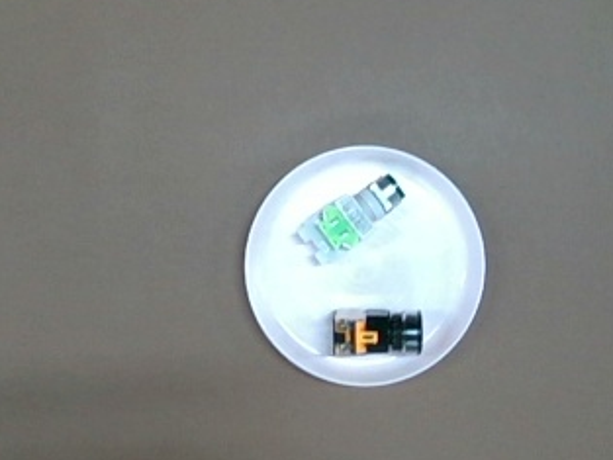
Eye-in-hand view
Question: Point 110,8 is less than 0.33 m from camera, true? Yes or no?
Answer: No

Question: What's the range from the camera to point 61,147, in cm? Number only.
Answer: 59.1

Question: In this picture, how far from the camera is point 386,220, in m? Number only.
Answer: 0.602

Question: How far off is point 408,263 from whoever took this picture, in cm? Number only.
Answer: 60.3

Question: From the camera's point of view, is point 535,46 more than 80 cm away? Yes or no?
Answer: No

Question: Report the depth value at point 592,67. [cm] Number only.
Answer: 61.7

